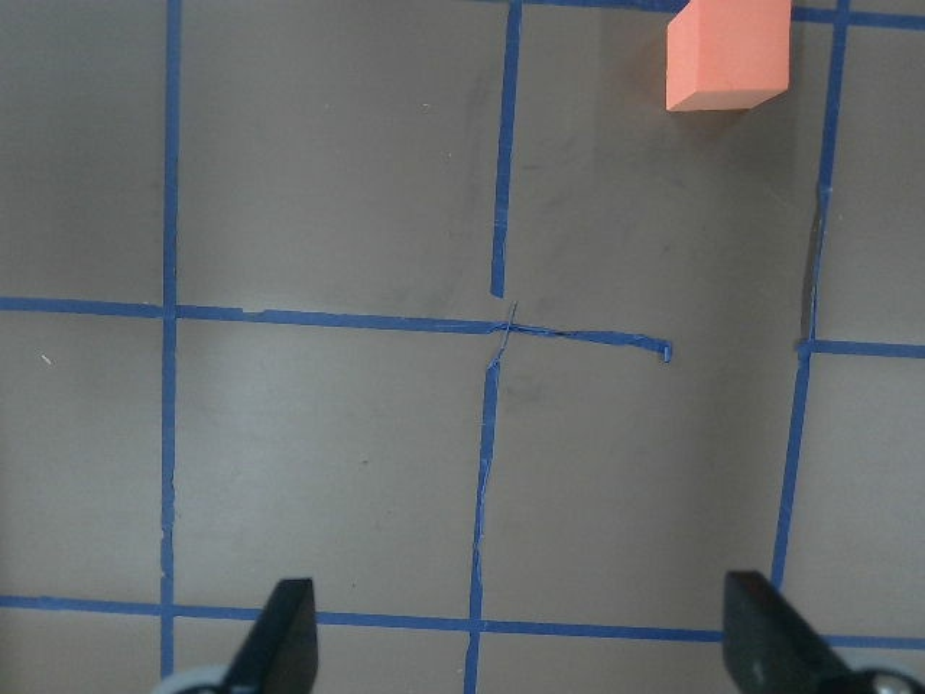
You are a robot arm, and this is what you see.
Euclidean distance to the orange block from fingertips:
394 mm.
